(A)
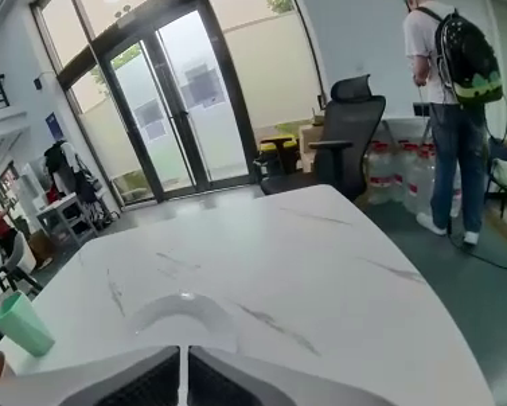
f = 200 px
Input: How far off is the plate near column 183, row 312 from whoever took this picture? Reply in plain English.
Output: In camera coordinates, the plate near column 183, row 312 has a depth of 0.21 meters.
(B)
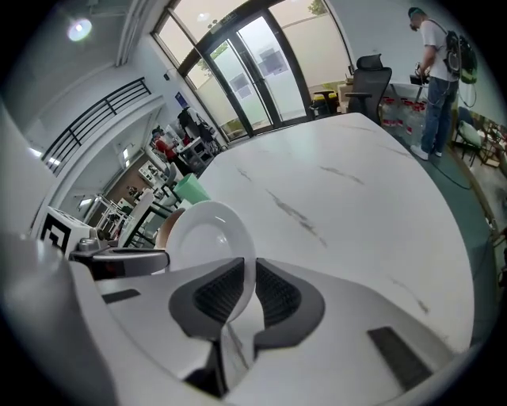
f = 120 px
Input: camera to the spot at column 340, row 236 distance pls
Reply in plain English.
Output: The spot at column 340, row 236 sits 0.13 meters from the camera.
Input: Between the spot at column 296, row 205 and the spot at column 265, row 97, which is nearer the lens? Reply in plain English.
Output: Weighing the spot at column 265, row 97 against the spot at column 296, row 205 for camera distance, the nearer is the spot at column 296, row 205.
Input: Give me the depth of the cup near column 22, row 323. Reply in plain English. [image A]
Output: Looking through the camera, the cup near column 22, row 323 is about 0.12 meters away.
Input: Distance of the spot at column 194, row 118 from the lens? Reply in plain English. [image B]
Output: Measured from the camera, the spot at column 194, row 118 is 2.54 meters away.
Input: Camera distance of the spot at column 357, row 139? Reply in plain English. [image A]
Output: By my estimate, the spot at column 357, row 139 is 1.24 meters from the camera.
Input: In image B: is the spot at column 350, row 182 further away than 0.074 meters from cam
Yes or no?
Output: Yes.
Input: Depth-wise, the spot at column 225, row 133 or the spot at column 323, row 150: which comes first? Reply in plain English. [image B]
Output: For the spot at column 225, row 133 versus the spot at column 323, row 150, closer to the camera is the spot at column 323, row 150.
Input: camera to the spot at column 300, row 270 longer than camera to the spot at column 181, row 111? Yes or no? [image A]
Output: No.
